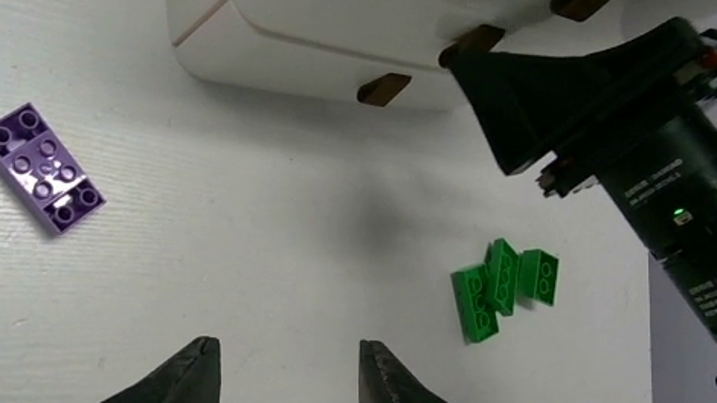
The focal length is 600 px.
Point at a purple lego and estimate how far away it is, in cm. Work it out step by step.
Pixel: (26, 153)
Opposite edges: (14, 188), (66, 148)
Apparent size = sqrt((66 - 14)^2 + (188 - 148)^2) = 66 px
Physical size ≈ 3.4 cm
Distance from the camera = focal length * physical size / apparent size = 600 * 3.4 / 66 = 30.9 cm
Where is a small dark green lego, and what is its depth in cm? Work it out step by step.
Pixel: (539, 267)
Opposite edges: (535, 300), (540, 251)
Apparent size = sqrt((540 - 535)^2 + (300 - 251)^2) = 49 px
Physical size ≈ 4.5 cm
Distance from the camera = focal length * physical size / apparent size = 600 * 4.5 / 49 = 55.1 cm
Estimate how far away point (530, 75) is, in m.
0.306
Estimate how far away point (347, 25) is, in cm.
32.1
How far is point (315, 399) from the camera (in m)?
0.427
